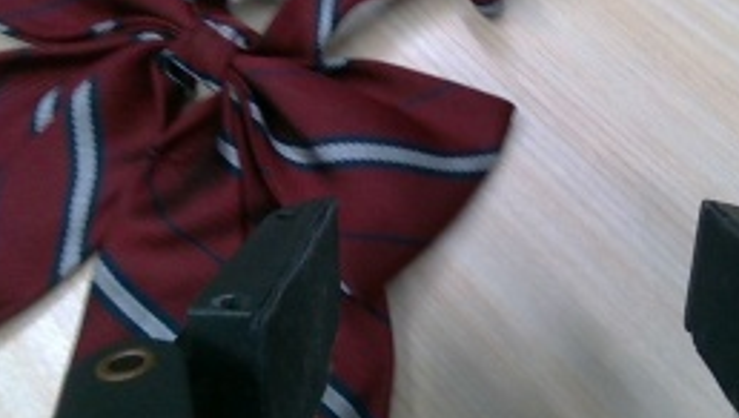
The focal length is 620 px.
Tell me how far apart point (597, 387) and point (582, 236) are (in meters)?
0.032

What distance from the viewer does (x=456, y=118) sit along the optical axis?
0.138 meters

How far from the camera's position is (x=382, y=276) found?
12.5 cm

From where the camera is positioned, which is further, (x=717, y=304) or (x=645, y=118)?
(x=645, y=118)

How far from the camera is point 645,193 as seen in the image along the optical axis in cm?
13.3

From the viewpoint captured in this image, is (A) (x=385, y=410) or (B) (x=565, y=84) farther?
(B) (x=565, y=84)

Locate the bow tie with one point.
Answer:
[118, 153]

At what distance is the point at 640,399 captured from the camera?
0.118 meters

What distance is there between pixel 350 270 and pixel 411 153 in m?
0.027

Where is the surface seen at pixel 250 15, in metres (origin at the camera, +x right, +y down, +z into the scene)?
(-0.029, -0.048, 0.159)

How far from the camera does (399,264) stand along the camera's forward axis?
0.413 feet

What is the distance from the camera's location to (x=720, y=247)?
8.3cm

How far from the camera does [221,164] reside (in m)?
0.142

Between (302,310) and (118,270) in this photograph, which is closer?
(302,310)

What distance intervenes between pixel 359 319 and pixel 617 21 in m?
0.097

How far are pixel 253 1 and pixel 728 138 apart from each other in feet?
0.395

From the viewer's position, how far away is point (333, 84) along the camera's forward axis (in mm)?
139

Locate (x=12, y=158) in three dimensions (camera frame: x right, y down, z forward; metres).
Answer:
(-0.078, -0.011, 0.148)
